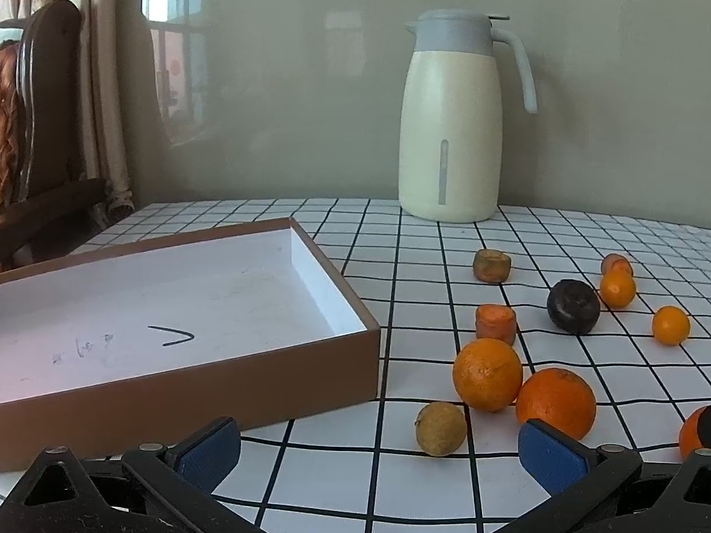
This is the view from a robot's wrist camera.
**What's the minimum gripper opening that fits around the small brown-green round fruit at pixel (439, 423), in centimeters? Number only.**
2.4

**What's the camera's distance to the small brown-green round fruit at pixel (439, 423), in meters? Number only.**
0.193

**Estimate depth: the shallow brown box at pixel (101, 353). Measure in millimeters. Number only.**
262

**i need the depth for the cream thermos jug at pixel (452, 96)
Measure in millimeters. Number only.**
447

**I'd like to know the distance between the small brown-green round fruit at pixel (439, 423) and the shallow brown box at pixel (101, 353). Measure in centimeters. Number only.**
24.0

